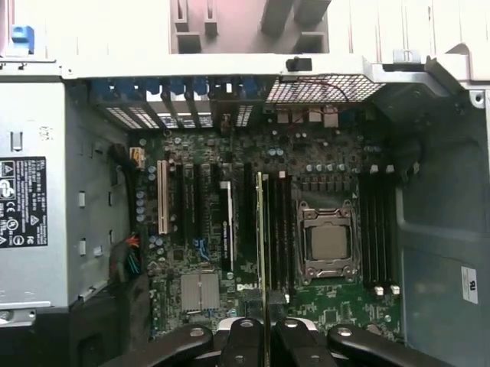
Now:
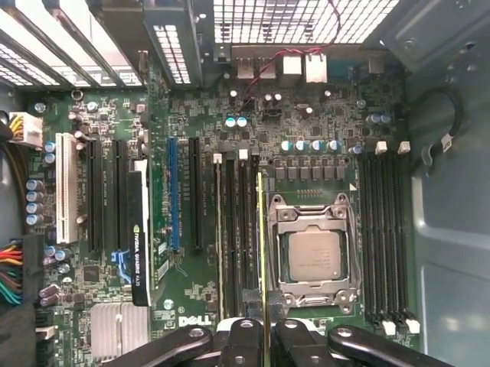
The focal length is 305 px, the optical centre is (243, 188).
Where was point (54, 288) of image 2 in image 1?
[154, 264]
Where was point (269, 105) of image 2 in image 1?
[298, 140]
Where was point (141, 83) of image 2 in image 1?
[211, 125]
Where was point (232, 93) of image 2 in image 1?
[273, 132]
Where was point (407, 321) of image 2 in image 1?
[391, 287]
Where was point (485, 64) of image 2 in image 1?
[436, 122]
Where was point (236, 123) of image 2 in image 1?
[276, 152]
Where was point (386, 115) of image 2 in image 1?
[377, 146]
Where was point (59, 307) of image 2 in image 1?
[157, 277]
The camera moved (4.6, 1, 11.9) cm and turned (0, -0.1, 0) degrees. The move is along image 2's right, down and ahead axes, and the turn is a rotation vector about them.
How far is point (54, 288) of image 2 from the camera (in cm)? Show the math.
Match in image 1: (154, 264)
Lens distortion: small
With the camera's turn undone = (154, 264) rotated by (0, 0.1, 0) degrees = (155, 264)
Shift in x = 155 − 54 = 101 px
Pixels from centre = 155 − 243 = -88 px
Depth = (focal length × move right − pixels from centre × move ahead) ÷ shift = (305 × 4.6 − (-88) × 11.9) ÷ 101 = (1403 − (-1047.2)) ÷ 101 = 2450.2 ÷ 101 = 24.3 cm
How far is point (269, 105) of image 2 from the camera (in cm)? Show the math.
Match in image 1: (298, 140)
Lens distortion: small
With the camera's turn undone = (298, 140) rotated by (0, 0.1, 0) degrees = (299, 140)
Shift in y = 140 − 105 = 35 px
Pixels from centre = 140 − 188 = -48 px
Depth = (focal length × move down − pixels from centre × move ahead) ÷ shift = (305 × 1 − (-48) × 11.9) ÷ 35 = (305 − (-571.2)) ÷ 35 = 876.2 ÷ 35 = 25.0 cm
